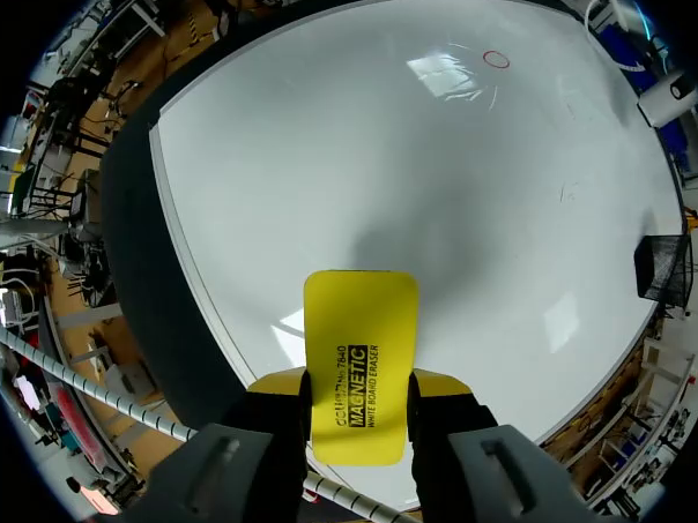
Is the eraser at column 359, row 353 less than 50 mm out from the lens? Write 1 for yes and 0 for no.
0
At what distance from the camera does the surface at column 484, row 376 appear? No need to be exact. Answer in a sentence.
The depth is 170 mm.
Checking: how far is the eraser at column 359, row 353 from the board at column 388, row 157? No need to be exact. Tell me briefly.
Close to 143 mm.
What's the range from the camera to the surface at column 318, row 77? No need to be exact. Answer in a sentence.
It's about 174 mm away.
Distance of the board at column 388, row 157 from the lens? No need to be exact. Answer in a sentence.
I'd estimate 172 mm.
